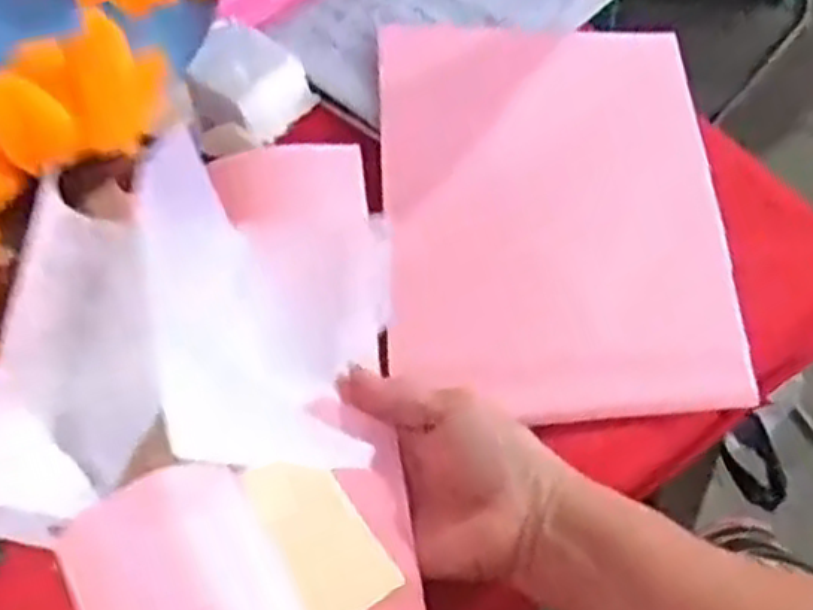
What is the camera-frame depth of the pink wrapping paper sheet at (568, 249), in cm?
55.1
